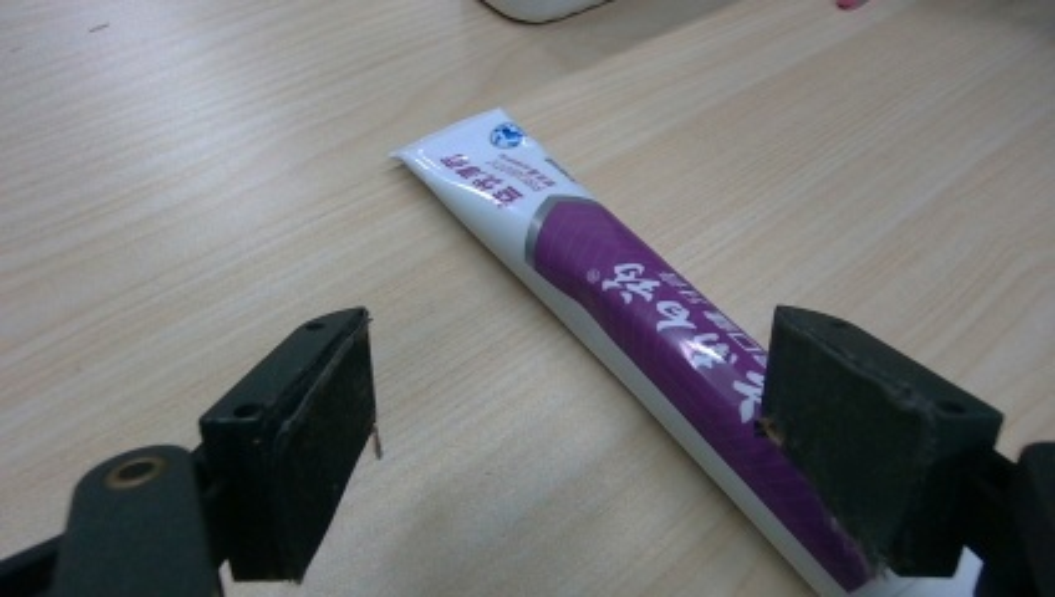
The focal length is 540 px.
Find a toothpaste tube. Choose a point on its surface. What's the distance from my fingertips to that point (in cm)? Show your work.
Where the fingertips would meet: pixel (573, 334), depth ≈ 11.4 cm
Toothpaste tube: pixel (658, 332), depth ≈ 12.5 cm
Ahead = object depth − fingertip depth = 12.5 − 11.4 = 1.1 cm
Right of the fingertips ≈ 2.1 cm
Down from the fingertips ≈ 0.0 cm
Distance = √(ahead² + right² + down²) = √(1.1² + 2.1² + 0.0²) = 2.4 cm
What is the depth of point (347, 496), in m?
0.126
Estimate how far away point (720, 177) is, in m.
0.192
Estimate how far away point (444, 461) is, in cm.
13.1
